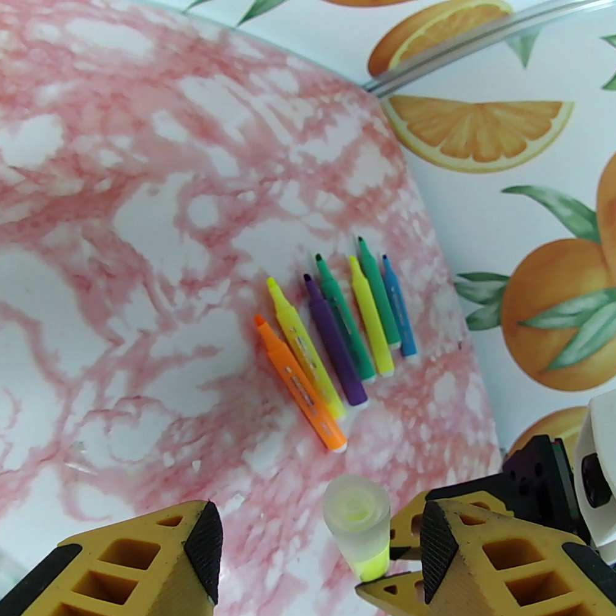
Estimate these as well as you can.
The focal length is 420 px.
Query: Would shifting the gripper to the left, as the camera sees it, shrink its sideways misalignment with the blue pen seen at column 391, row 280?
Result: no
Query: From the camera's view, which side of the gripper is the blue pen seen at column 391, row 280 not on, right or left?
Result: left
